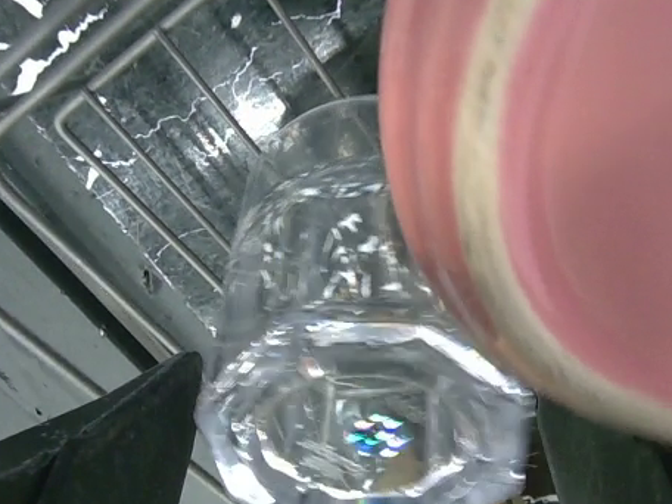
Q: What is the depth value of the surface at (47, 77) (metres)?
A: About 0.196 m
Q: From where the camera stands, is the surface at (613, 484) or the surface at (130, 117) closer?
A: The surface at (613, 484)
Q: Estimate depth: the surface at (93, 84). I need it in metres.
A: About 0.198 m
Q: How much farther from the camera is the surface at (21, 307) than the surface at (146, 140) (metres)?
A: About 0.044 m
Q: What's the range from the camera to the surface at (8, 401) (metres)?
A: About 0.281 m
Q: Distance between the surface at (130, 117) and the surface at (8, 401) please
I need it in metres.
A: About 0.167 m
